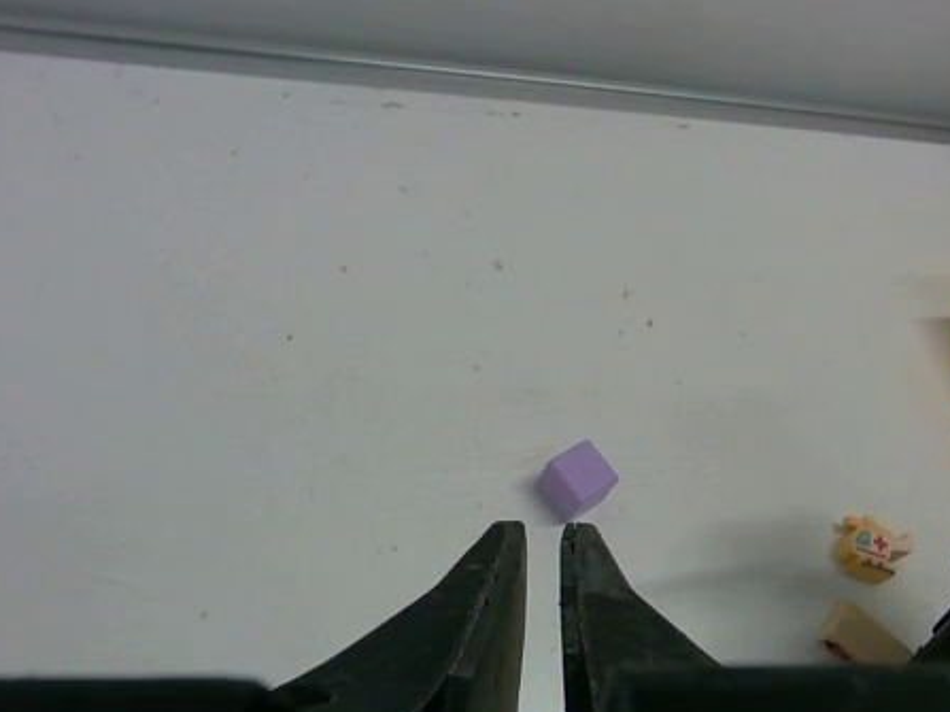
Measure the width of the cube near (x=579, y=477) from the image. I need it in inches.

approx. 1.4 inches

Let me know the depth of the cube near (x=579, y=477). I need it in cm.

approx. 43.6 centimetres

